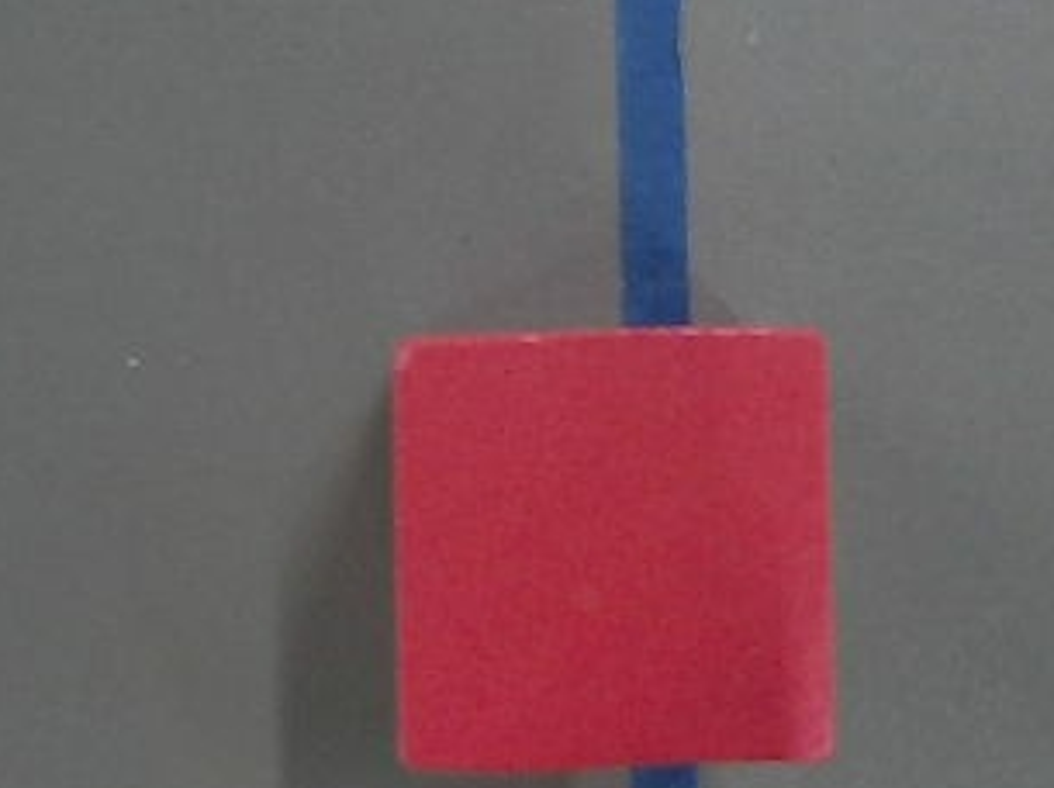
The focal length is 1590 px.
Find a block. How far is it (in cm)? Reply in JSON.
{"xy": [609, 499], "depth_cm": 18.3}
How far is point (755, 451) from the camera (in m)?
0.183
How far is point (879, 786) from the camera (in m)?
0.230
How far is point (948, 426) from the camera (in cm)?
23.3
